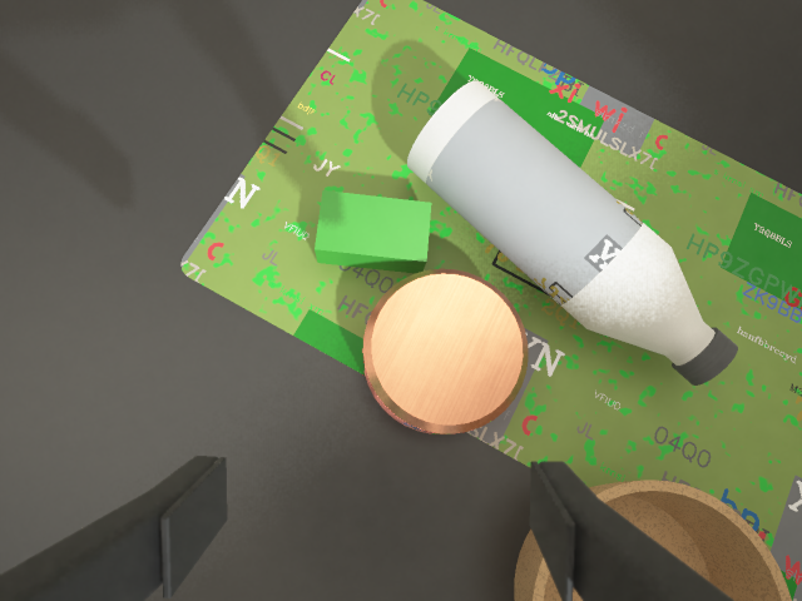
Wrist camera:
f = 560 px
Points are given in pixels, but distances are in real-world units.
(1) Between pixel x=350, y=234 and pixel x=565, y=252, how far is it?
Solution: Roughly 11.3 centimetres.
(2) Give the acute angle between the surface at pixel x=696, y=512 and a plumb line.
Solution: Roughly 7°.
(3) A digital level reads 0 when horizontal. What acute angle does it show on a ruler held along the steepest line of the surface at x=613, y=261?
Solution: Roughly 19°.
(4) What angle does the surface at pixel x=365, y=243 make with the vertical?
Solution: Roughly 90°.
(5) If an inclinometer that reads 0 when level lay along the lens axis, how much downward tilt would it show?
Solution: Roughly 75°.
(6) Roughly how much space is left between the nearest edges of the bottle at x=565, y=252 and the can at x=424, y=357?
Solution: Roughly 2.0 centimetres.
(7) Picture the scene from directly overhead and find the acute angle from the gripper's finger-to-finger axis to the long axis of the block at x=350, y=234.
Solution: Roughly 4°.
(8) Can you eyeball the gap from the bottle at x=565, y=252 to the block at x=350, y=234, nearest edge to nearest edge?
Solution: Roughly 0.7 centimetres.
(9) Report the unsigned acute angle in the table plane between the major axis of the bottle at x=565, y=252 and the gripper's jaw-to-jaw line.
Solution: Roughly 43°.
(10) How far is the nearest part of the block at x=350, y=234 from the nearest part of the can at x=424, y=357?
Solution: Roughly 0.7 centimetres.
